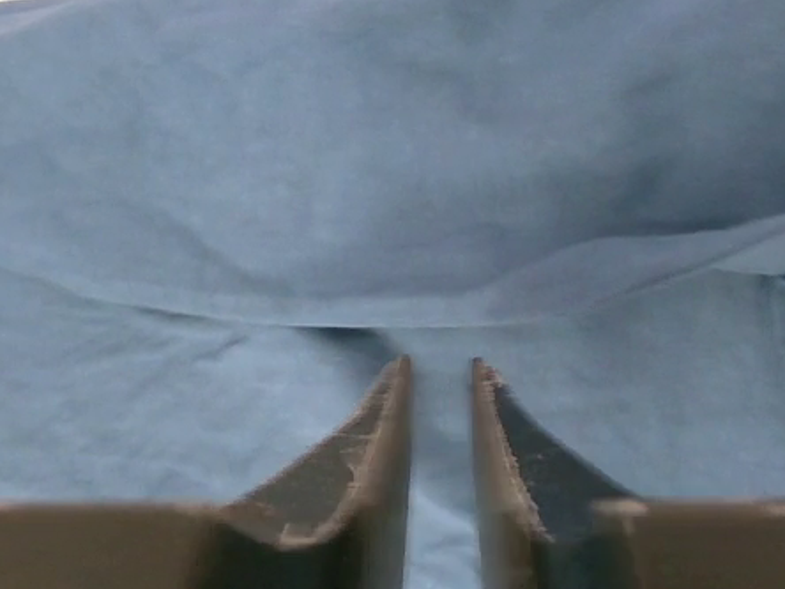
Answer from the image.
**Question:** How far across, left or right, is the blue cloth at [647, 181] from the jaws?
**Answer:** 0.060m right

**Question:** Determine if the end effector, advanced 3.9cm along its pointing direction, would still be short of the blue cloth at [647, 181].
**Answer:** yes

